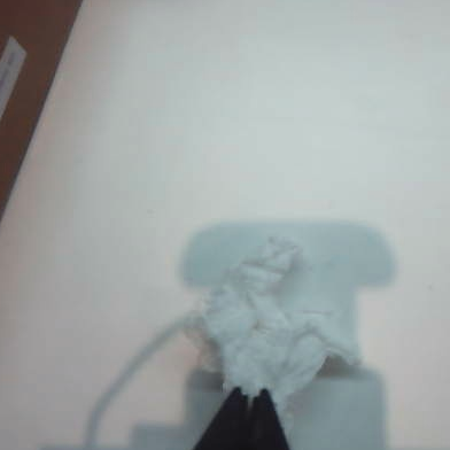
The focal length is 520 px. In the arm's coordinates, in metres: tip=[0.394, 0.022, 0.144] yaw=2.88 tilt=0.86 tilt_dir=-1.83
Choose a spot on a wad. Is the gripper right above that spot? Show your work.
Wad: pixel (264, 330)
Where the gripper would land: (275, 392)
Offset right in the picture ~ -0.004 m
Offset up in the picture ~ 0.021 m
Picture right, in the arm's axes = (cos(yaw), sin(yaw)) = (cos(2.88), sin(2.88)) = (-0.966, 0.259)
Picture up, in the arm's axes = (-sin(yaw), cos(yaw)) = (-0.259, -0.966)
Move = offset right * picture right + offset up * picture up = -0.004 * (-0.966, 0.259) + 0.021 * (-0.259, -0.966) = (-0.002, -0.021) m
New position = tip + move = (0.394, 0.022) + (-0.002, -0.021) = (0.392, 0.001) m
Length of the move = sqrt((-0.002)**2 + (-0.021)**2) = 0.021 m
Lined up (within 0.02 m)? 0.021 >= 0.02, so no
